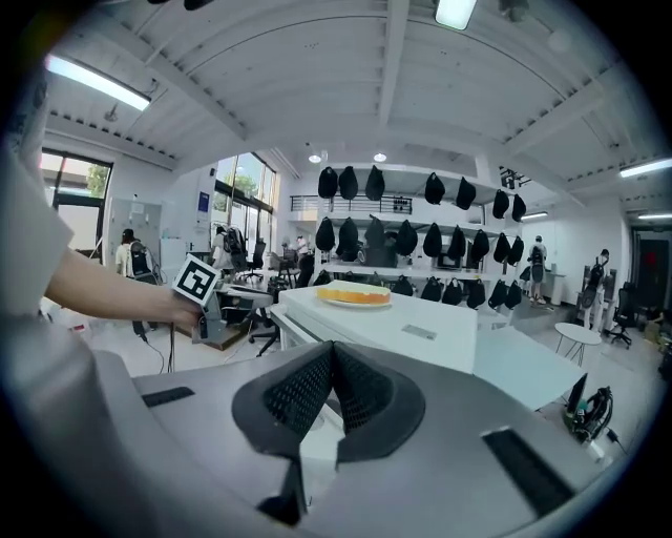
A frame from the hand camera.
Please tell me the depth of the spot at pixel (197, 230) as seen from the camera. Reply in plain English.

I'd say 3.04 m.

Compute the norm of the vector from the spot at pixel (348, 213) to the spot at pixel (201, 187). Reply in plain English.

It comes to 4.06 m.

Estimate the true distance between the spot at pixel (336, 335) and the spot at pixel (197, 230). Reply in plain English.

Straight line: 4.40 m.

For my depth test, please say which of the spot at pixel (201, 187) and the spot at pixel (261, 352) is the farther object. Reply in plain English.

The spot at pixel (201, 187), it's more distant.

